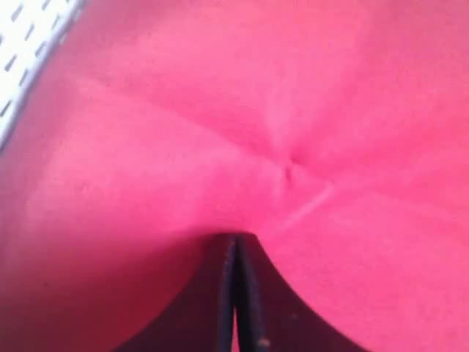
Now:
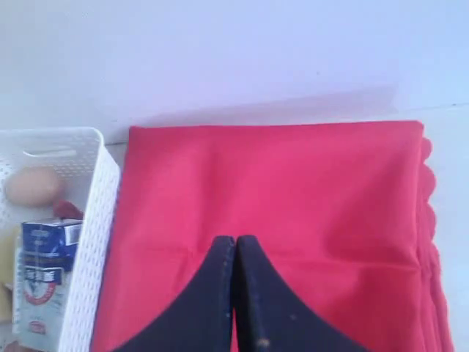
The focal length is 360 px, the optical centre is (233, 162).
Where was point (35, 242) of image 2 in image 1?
out of view
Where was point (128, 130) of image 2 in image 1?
out of view
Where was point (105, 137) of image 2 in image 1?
out of view
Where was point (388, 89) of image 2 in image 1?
out of view
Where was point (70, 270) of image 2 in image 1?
out of view
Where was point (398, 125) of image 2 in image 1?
out of view
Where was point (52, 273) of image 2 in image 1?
out of view
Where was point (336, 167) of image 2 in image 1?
out of view
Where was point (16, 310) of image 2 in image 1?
out of view
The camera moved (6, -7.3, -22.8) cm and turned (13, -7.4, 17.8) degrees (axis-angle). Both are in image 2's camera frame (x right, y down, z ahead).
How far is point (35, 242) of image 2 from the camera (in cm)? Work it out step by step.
Match in image 1: out of view, so can't triangulate
Depth by eye ~ 27.9 cm
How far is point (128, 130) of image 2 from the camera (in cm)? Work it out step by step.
Match in image 1: out of view, so can't triangulate
Depth by eye ~ 38.5 cm
